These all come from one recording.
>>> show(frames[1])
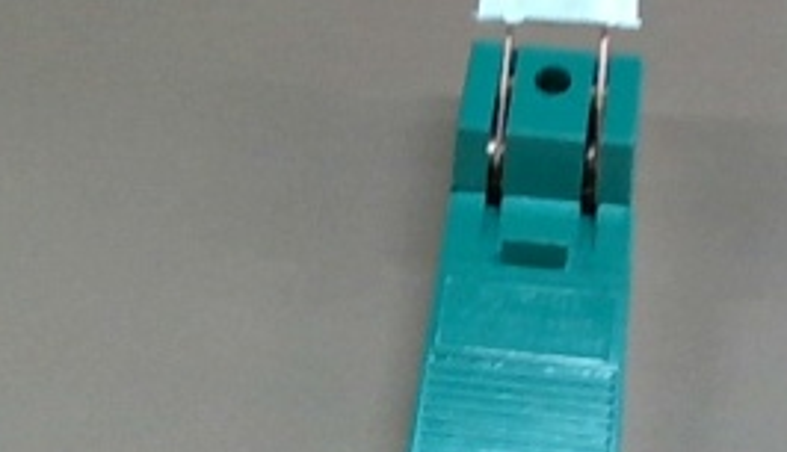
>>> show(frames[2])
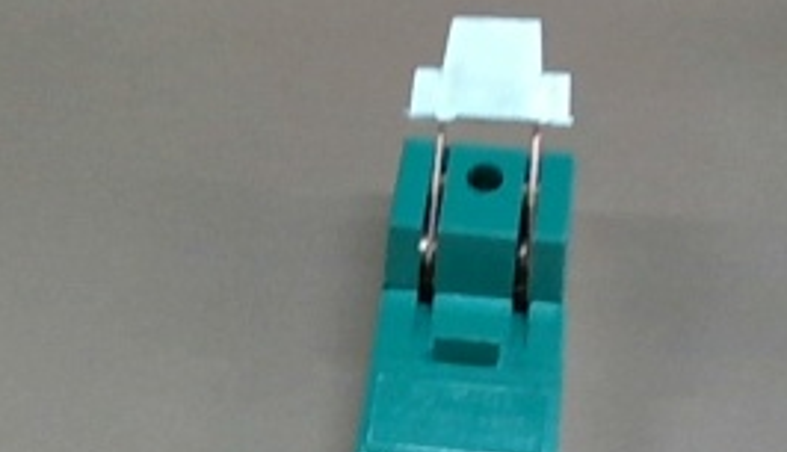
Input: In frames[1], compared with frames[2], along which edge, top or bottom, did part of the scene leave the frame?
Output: top
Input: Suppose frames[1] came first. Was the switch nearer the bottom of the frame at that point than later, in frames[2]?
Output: no
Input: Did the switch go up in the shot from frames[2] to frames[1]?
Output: yes
